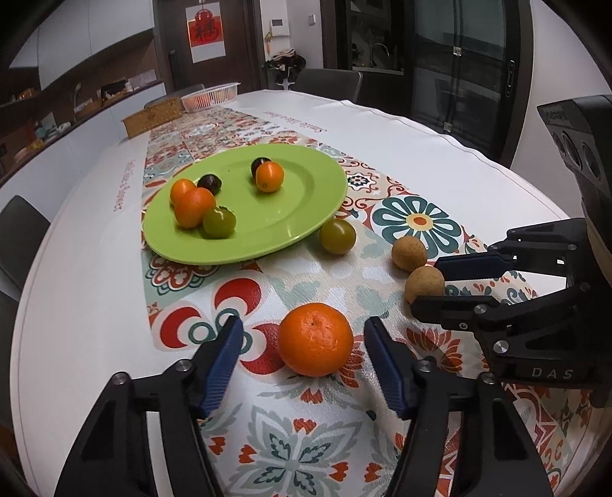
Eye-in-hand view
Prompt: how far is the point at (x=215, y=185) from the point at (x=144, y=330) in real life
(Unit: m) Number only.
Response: 0.168

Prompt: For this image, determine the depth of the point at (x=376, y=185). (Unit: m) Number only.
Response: 0.253

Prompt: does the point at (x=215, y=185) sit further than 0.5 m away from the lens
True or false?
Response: False.

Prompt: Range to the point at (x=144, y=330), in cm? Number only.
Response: 14.5

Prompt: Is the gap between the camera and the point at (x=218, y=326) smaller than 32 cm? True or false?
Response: True.

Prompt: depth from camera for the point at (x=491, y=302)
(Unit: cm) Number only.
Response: 8.8

